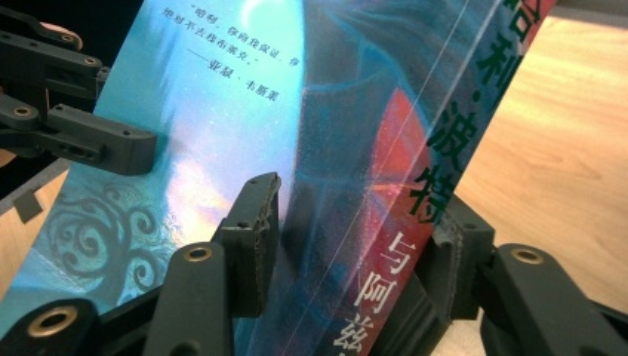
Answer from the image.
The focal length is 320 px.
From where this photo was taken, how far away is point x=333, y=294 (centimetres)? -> 8.1
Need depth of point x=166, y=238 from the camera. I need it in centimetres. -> 14.6
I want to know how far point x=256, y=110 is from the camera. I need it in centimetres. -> 13.2
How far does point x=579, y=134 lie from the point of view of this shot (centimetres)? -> 25.4
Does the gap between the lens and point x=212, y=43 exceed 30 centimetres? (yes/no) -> no
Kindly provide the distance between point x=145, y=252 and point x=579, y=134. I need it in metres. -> 0.317
